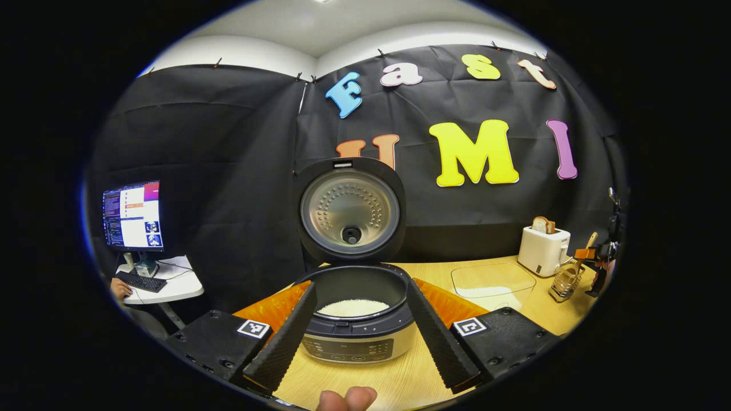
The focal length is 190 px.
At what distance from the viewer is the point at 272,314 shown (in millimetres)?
80

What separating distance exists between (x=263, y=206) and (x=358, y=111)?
755 millimetres

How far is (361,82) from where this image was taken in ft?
2.60

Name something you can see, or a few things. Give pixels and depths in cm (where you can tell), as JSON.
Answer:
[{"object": "toaster", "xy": [542, 250]}, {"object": "rice cooker", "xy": [357, 319], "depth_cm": 18.0}]

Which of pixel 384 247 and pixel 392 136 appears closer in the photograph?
pixel 384 247

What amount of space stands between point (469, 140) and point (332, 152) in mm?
653

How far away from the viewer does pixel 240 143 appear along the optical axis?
0.73 metres

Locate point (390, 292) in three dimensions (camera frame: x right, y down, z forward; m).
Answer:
(0.052, 0.193, 0.323)

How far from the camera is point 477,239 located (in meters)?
0.61

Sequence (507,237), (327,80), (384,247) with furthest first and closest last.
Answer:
(327,80) → (507,237) → (384,247)

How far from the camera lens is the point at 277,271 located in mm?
876

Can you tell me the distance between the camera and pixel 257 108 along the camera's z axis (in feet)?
2.46

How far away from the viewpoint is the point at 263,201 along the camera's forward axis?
0.84 m

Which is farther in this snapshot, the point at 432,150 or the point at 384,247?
the point at 432,150

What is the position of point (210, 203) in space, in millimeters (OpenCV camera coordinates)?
(-756, -24, 650)

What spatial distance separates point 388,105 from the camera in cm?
74.5

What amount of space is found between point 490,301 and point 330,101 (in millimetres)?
1258

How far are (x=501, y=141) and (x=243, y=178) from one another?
117.4 centimetres
